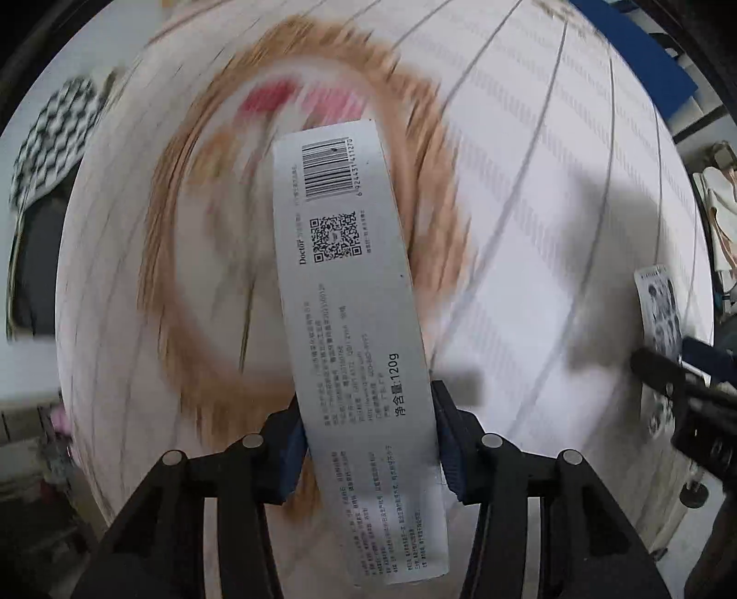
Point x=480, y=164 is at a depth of 0.13 m.
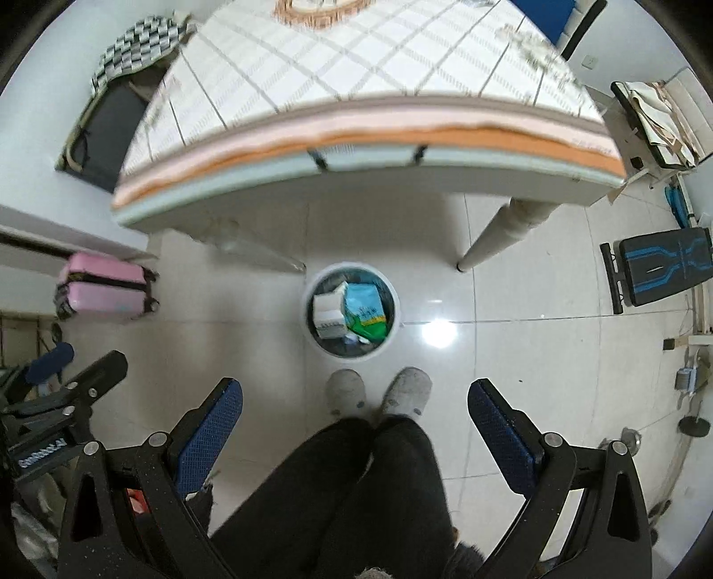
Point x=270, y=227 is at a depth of 1.00 m.
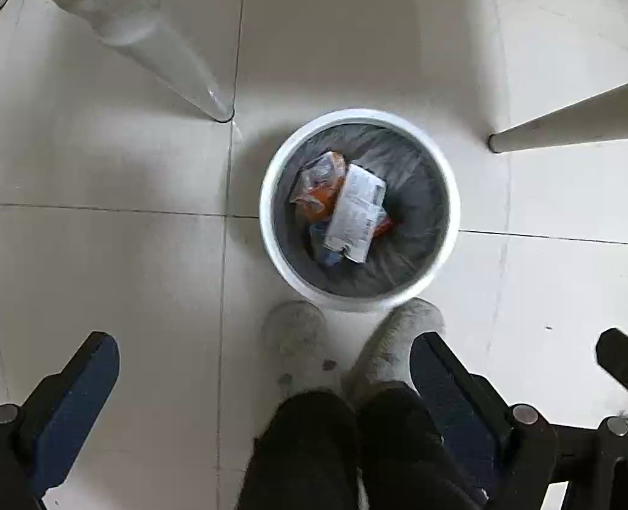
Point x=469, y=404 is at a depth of 0.08 m.
